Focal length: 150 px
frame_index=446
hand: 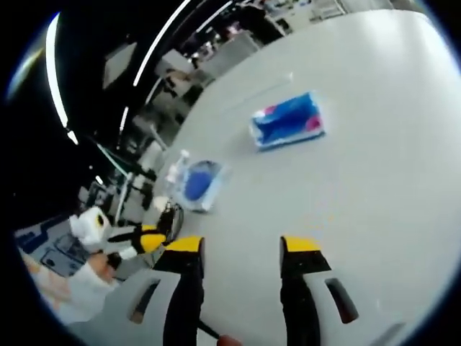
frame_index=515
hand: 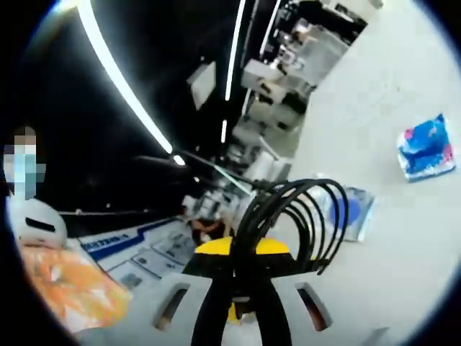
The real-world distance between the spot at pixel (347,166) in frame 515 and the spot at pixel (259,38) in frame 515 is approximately 486.8 cm.
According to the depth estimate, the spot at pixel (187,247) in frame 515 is 336.7 cm from the camera.
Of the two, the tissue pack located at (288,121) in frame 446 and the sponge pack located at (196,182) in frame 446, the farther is the sponge pack.
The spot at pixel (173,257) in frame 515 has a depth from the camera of 252.2 cm.
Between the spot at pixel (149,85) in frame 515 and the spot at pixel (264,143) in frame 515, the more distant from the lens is the spot at pixel (149,85) in frame 515.
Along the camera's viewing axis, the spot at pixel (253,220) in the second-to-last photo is 21.8 cm out.
